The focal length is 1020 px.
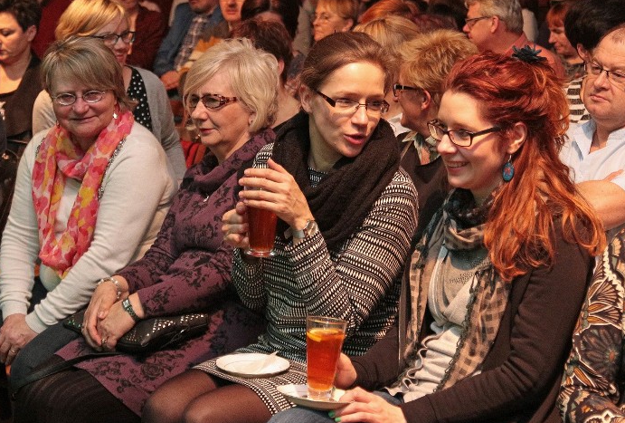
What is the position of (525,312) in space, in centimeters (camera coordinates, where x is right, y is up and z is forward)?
(47, -22, 226)

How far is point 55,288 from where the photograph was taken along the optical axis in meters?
3.45

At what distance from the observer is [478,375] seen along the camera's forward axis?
2.31m

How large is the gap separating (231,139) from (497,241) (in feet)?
4.23

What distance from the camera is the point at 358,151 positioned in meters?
2.80

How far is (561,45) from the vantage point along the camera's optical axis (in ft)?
18.0

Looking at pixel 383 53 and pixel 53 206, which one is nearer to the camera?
pixel 383 53

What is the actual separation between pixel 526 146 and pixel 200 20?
530 centimetres

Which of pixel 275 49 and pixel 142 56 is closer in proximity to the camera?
pixel 275 49

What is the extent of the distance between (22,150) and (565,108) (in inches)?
121

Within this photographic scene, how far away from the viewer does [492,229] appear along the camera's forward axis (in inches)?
92.3

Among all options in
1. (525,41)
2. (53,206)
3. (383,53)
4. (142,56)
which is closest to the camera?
(383,53)

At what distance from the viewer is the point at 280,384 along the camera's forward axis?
8.74 feet

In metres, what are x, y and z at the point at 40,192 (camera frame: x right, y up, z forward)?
(-0.95, 0.07, 3.58)

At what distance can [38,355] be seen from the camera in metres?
3.19

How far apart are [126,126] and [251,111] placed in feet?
1.51

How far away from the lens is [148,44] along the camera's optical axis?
7.51 m

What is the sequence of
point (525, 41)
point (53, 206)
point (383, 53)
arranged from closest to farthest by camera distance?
point (383, 53) → point (53, 206) → point (525, 41)

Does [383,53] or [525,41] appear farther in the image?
[525,41]

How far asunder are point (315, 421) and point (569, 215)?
2.47ft

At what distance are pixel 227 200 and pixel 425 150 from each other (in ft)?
2.18

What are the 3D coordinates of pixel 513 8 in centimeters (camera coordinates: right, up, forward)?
(111, 112, 560)

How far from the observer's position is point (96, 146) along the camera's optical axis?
3.47 meters
